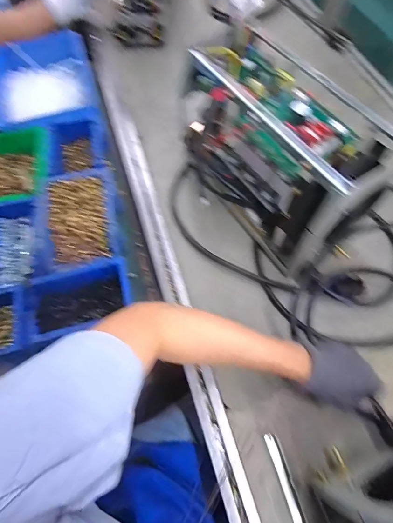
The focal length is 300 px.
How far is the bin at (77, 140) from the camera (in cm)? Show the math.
Endpoints: (75, 119), (75, 171)
True size ~ 10.5 cm
Apparent size = 171 - 119 = 52 px
Distance from the camera = focal length * true size / apparent size = 300 * 10.5 / 52 = 60.6 cm
